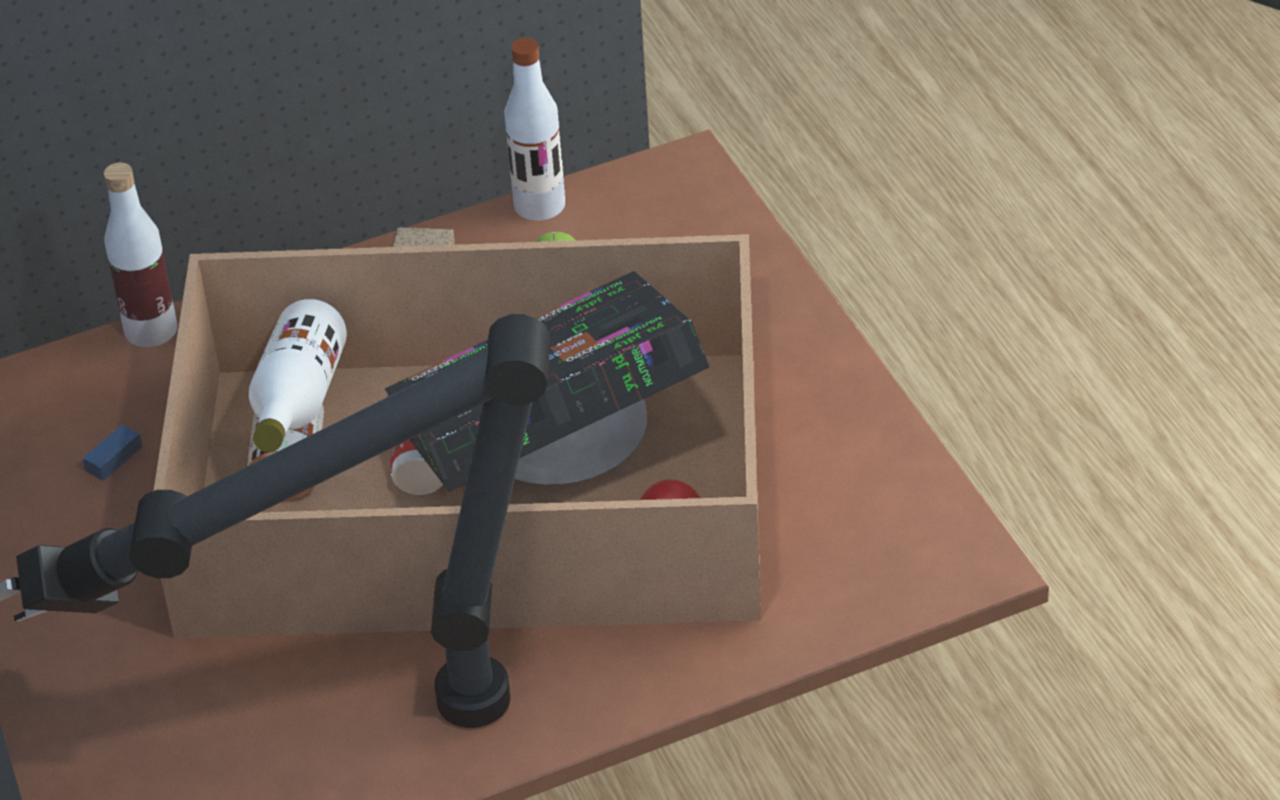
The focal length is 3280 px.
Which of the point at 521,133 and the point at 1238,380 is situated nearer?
the point at 521,133

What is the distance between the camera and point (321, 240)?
4060mm

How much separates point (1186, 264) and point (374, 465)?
1.63m

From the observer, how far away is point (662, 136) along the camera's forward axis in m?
4.98

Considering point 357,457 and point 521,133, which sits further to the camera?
point 521,133

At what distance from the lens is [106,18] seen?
12.190ft

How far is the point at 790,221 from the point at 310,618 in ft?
5.46

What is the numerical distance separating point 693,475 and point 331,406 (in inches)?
16.28

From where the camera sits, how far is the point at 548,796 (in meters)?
4.07

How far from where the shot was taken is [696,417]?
3547mm

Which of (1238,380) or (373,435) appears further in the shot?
(1238,380)

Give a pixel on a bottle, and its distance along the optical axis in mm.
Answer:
(533,138), 3713 mm

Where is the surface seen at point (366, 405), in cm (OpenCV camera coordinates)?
(-29.9, 0.6, 358.6)

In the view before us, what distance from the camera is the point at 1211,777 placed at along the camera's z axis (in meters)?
4.04

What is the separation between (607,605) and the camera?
3321 millimetres

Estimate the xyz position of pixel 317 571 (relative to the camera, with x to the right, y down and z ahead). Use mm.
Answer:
(-323, 172, 3287)

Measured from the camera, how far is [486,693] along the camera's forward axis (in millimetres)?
3237

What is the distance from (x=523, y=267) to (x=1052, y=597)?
42.24 inches
